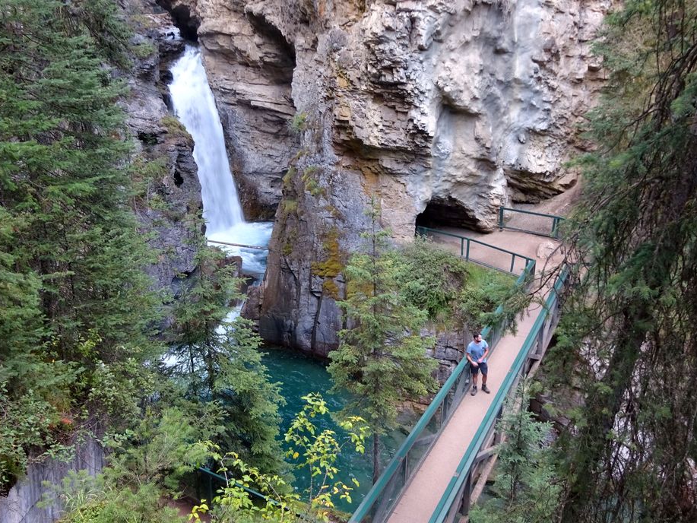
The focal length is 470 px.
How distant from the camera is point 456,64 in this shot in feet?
53.3

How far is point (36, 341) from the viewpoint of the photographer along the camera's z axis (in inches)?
289

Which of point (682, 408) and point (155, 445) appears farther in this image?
point (155, 445)

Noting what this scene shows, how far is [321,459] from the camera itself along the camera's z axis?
212 inches

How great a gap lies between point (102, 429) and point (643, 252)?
819 cm

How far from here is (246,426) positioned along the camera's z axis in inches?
404

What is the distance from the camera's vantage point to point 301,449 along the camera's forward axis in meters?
14.2

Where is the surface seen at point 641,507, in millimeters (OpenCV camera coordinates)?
(2602, 2189, 4245)

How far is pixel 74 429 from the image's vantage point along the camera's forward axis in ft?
24.0

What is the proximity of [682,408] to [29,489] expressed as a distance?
25.1ft

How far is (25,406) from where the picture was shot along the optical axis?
20.4 ft

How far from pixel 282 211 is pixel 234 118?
9158mm

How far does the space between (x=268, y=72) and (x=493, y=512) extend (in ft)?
75.7

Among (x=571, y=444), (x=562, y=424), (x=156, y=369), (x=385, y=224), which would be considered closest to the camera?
(x=571, y=444)

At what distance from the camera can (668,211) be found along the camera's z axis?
3.72 meters

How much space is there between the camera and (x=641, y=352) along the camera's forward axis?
13.3ft

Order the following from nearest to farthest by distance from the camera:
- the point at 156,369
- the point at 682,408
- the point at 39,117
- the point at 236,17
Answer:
the point at 682,408, the point at 39,117, the point at 156,369, the point at 236,17

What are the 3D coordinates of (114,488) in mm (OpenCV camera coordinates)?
(-3032, 2936, 5973)

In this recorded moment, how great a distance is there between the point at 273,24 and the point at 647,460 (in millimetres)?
22832

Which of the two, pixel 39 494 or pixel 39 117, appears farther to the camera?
pixel 39 117

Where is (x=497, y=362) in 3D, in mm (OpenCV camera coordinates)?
(3687, 2516, 11721)

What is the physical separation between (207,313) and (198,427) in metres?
2.50

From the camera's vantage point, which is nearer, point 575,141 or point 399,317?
point 399,317
